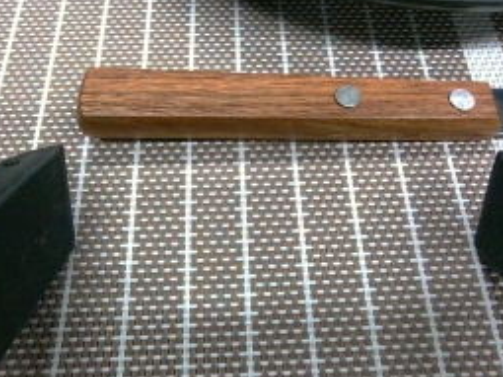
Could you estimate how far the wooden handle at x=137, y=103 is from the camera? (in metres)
Depth: 0.10 metres.
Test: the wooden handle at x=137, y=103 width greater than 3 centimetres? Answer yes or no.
No
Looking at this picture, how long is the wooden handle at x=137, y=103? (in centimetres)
Probably 9 centimetres.
